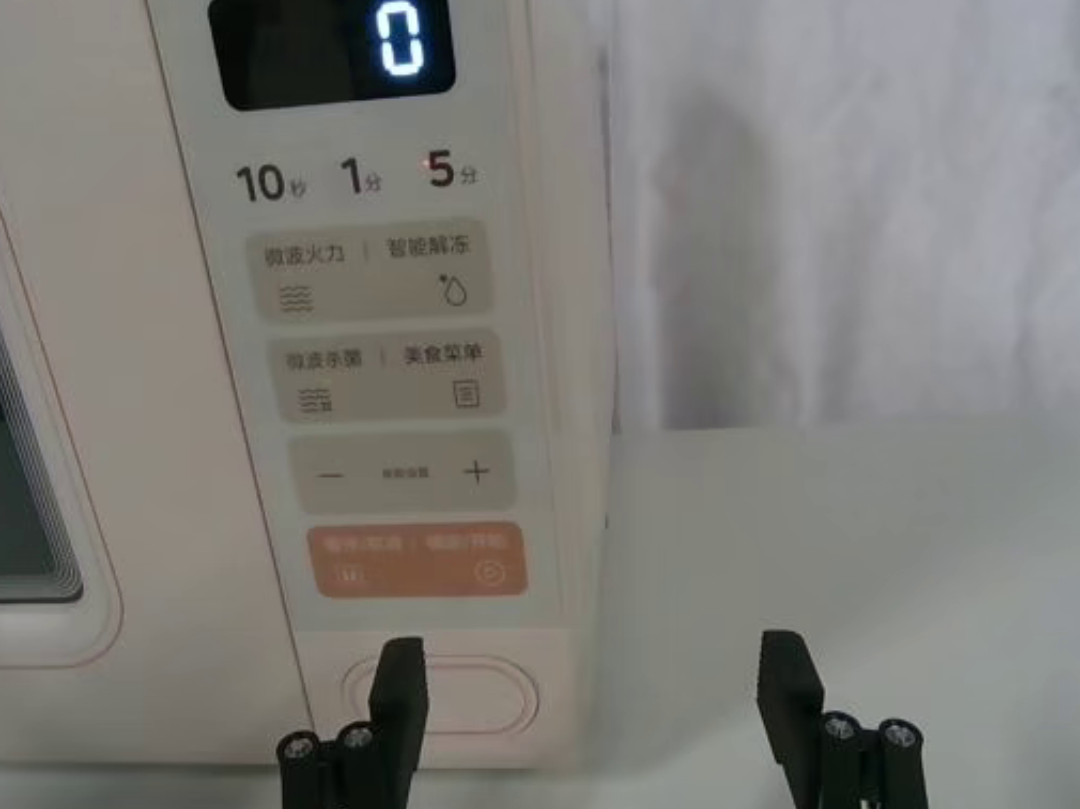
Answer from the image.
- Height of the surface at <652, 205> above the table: 12 cm
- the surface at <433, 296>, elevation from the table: 16 cm
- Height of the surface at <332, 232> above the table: 18 cm
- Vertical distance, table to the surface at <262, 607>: 7 cm
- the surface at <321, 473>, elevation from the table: 12 cm
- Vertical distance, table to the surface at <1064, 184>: 11 cm
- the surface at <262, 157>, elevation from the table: 20 cm
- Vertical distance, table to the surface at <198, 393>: 14 cm
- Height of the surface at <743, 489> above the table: 0 cm
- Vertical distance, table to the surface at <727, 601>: 0 cm
